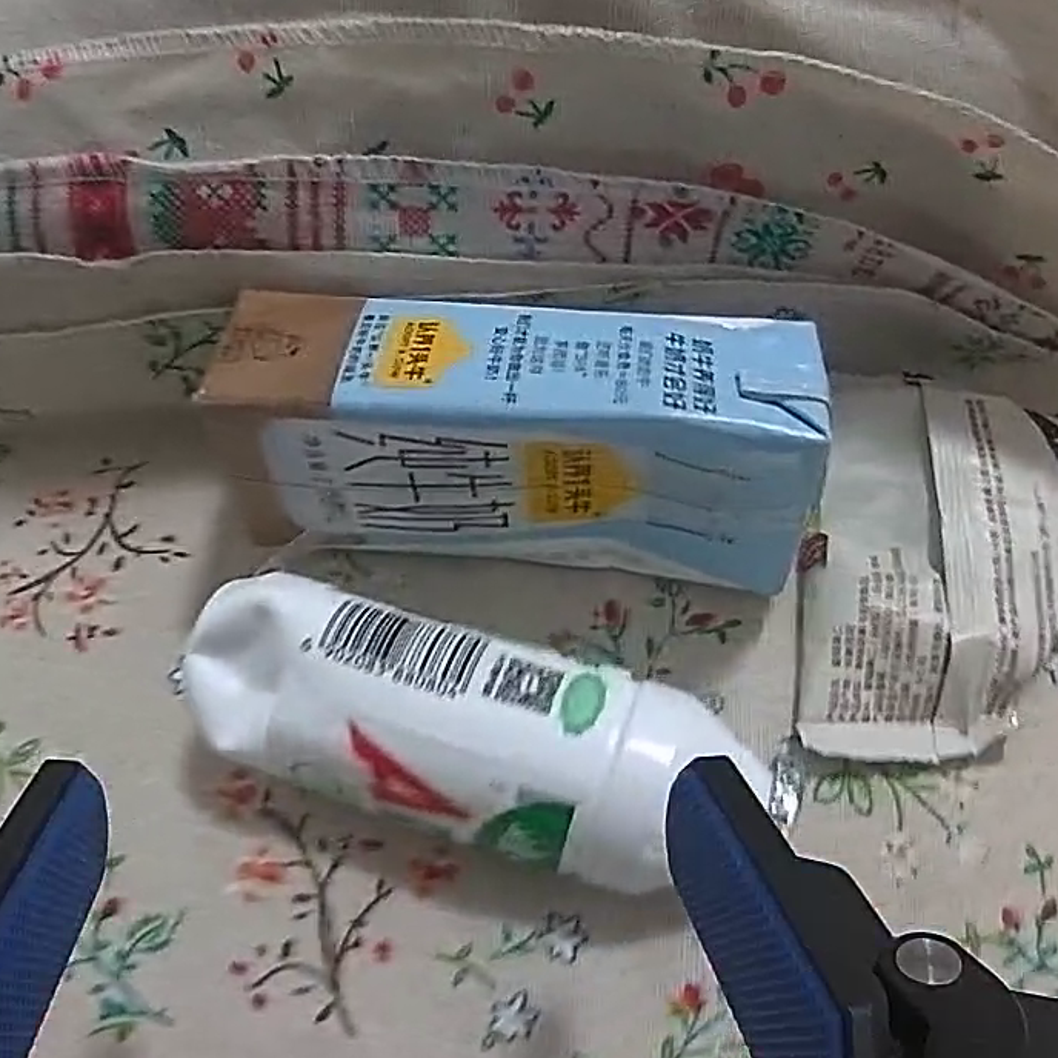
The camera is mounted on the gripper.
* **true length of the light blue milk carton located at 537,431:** 10.4 cm.
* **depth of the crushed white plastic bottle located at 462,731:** 15.9 cm.
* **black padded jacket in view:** No.
